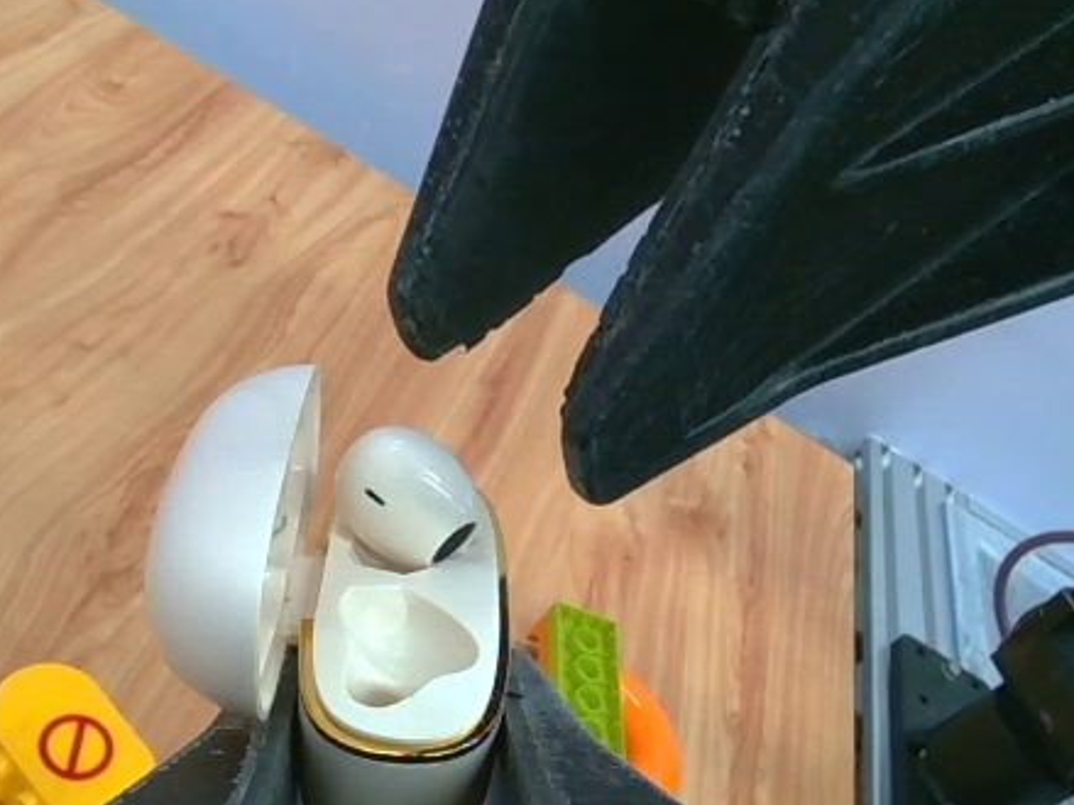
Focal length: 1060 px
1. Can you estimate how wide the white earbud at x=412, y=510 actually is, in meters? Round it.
Just about 0.02 m.
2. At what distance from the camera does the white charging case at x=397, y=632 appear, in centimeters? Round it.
12 cm.
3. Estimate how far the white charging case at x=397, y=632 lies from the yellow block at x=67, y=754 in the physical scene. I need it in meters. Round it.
I get 0.26 m.
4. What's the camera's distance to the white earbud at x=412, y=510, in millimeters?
I'd say 126 mm.
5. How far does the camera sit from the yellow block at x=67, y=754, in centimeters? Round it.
Estimated at 34 cm.
